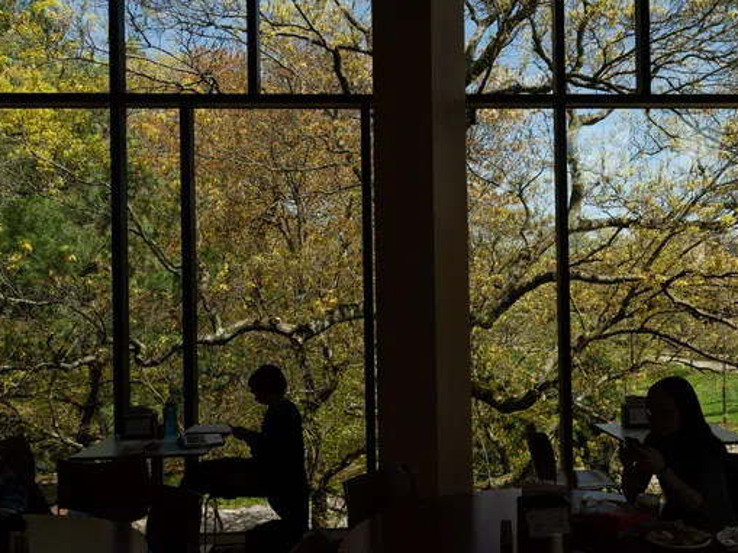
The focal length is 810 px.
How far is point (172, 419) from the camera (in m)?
5.387
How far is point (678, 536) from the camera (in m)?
2.809
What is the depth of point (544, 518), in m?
2.848
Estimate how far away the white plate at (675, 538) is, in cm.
277.9
